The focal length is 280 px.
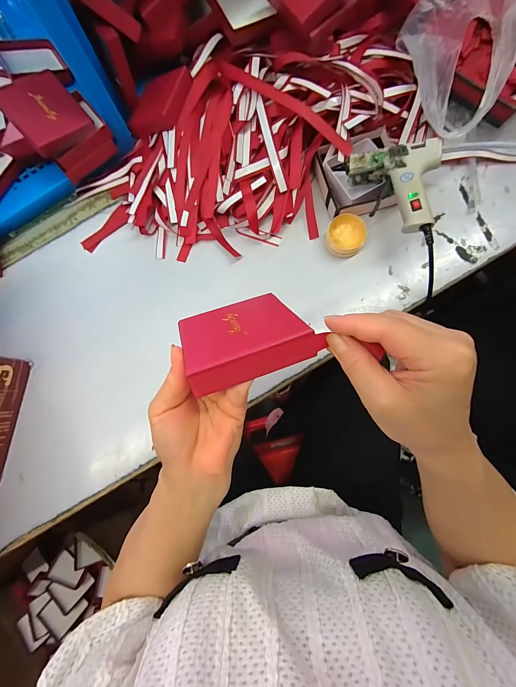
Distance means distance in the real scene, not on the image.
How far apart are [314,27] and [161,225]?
1.123ft

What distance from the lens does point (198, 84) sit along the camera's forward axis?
0.425 m

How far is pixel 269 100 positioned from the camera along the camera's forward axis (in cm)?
40.3

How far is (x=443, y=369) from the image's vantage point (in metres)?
0.153

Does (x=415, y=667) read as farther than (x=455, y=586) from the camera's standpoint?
No

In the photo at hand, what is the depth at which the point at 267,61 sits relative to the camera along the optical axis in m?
0.423

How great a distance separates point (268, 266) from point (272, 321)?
0.226m

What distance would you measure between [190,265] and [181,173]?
0.137m

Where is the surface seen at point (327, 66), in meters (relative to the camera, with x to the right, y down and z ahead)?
(0.098, -0.397, 0.412)

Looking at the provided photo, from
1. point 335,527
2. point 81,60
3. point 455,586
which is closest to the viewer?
point 455,586

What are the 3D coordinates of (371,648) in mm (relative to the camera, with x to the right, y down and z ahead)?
(68, 184, 173)

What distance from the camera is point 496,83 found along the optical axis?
32.2 centimetres

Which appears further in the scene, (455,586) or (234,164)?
(234,164)

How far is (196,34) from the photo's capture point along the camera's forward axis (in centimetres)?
43.4

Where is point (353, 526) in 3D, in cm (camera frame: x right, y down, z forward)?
(9.1, 17.8, 27.7)

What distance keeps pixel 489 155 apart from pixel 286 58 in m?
0.322

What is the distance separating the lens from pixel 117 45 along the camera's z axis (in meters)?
0.387

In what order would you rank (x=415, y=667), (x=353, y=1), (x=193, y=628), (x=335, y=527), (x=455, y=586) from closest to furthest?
(x=415, y=667), (x=193, y=628), (x=455, y=586), (x=335, y=527), (x=353, y=1)

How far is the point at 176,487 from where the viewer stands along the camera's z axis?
0.215 metres

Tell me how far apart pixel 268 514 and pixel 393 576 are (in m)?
0.185

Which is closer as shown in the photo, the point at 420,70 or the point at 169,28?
the point at 420,70

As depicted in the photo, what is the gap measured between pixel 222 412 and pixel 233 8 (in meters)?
0.600

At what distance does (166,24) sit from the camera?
1.348 feet
